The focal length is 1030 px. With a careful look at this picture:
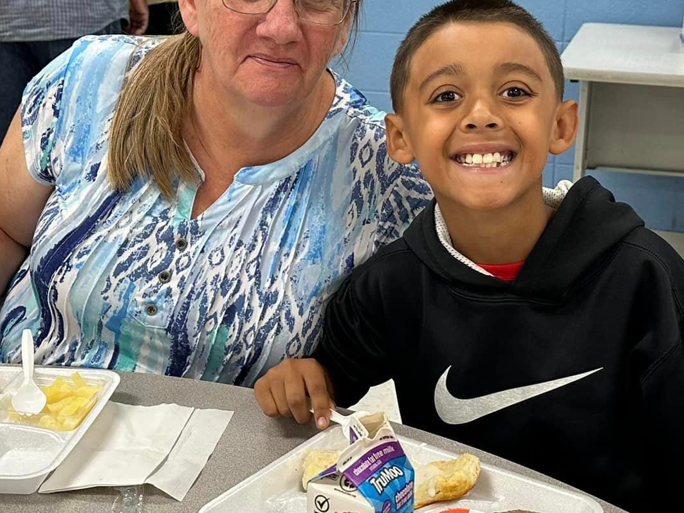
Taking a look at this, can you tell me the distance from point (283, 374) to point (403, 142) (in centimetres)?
36

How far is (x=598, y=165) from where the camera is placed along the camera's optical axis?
2967mm

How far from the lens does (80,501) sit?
96cm

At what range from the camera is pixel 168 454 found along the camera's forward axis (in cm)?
102

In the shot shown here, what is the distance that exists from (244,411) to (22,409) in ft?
0.75

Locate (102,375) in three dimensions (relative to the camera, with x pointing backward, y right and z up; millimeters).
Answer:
(-1142, -264, -131)

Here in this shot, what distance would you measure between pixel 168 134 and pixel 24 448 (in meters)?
0.48

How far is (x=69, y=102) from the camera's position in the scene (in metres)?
1.43

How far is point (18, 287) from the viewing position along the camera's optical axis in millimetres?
1482

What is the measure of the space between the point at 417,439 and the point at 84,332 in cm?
55

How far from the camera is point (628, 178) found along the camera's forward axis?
3600 mm

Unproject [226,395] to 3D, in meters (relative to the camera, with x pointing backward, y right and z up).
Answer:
(-1.14, -0.13, -0.15)

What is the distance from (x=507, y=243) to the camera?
1.26m

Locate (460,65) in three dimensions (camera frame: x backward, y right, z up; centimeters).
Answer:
(-117, 14, 22)

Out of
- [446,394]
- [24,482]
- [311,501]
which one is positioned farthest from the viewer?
[446,394]

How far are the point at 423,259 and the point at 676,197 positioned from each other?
2.58 meters

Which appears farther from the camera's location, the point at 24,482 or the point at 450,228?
the point at 450,228

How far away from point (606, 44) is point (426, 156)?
2.03m

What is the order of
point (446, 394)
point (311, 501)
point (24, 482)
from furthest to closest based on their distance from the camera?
point (446, 394) → point (24, 482) → point (311, 501)

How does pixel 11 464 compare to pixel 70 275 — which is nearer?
pixel 11 464

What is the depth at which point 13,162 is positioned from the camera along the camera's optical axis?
4.81 feet

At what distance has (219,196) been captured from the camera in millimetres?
1372

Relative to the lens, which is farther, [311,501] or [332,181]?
[332,181]
